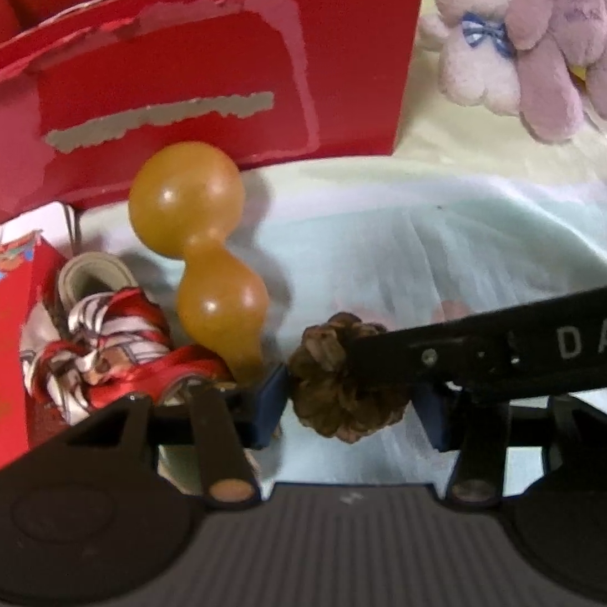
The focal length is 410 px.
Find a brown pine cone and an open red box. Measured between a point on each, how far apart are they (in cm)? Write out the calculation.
Brown pine cone: at (348, 389), depth ≈ 14.3 cm
Open red box: at (176, 84), depth ≈ 15.6 cm
Gap in the image plane ≈ 14.5 cm
Depth gap = 15.6 - 14.3 = 1.3 cm
Straight-line distance = √(gap in the image plane² + depth gap²) = √(14.5² + 1.3²) = 14.6 cm
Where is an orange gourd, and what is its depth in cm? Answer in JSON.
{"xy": [209, 245], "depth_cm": 17.5}
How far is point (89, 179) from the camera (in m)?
0.19
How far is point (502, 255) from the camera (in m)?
0.22
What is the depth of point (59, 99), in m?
0.14
